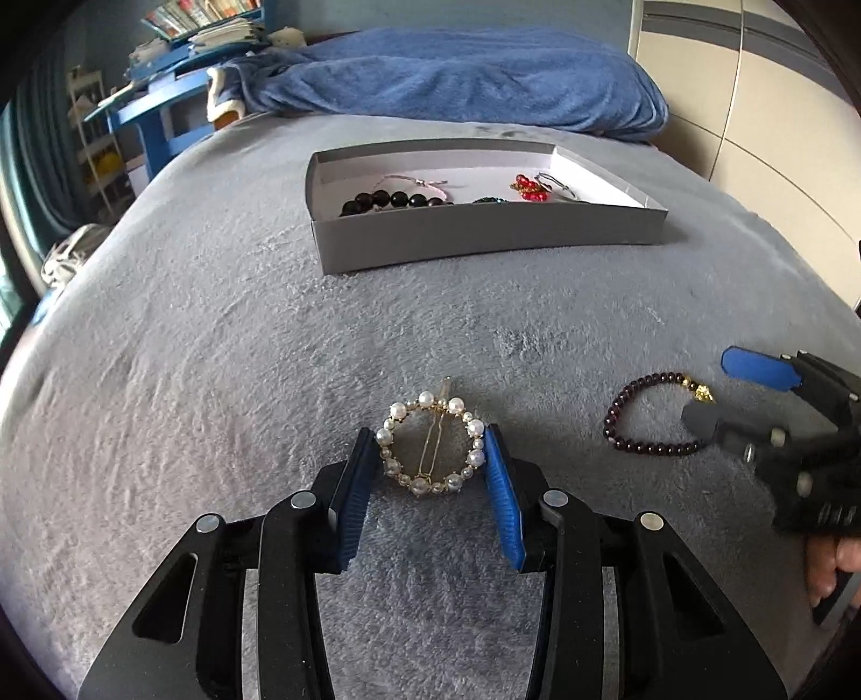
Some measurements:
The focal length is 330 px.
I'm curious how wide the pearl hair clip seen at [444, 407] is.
Roughly 1.5 inches
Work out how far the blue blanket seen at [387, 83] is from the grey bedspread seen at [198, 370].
Roughly 36.0 inches
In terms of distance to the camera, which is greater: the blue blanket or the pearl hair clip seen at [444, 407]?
The blue blanket
